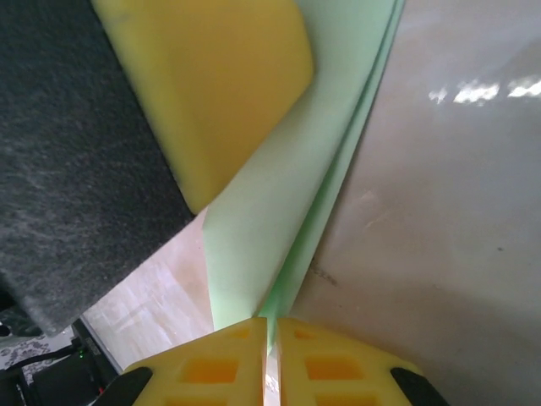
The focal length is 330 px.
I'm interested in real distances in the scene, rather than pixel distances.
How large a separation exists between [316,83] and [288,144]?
0.016m

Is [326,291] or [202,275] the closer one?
[326,291]

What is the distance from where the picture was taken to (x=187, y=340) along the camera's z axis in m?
0.171

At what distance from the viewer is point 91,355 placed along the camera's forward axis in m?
0.378

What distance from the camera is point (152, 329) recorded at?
21.0 cm

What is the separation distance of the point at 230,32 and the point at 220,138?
0.016m

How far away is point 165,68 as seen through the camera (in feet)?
0.149

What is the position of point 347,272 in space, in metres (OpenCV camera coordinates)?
(0.019, 0.016, 0.080)

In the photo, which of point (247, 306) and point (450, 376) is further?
point (247, 306)

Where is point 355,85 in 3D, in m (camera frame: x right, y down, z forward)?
(0.017, -0.024, 0.065)

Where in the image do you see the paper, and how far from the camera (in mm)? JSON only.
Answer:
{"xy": [270, 228], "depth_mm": 88}

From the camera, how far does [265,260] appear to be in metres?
0.092

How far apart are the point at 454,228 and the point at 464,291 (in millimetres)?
12

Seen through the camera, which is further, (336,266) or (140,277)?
(140,277)

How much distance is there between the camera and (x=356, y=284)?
0.261ft

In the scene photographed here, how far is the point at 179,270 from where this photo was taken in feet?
0.504

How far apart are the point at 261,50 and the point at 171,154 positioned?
0.024 meters

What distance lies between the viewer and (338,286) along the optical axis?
0.084m
